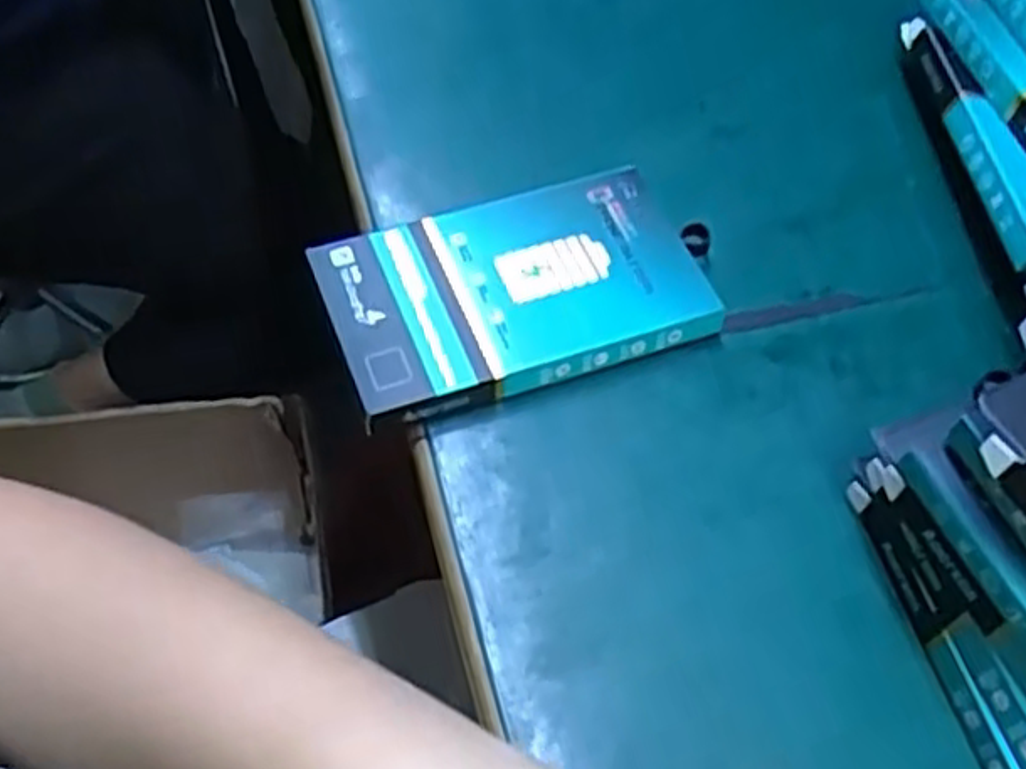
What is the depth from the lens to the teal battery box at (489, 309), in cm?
37.5
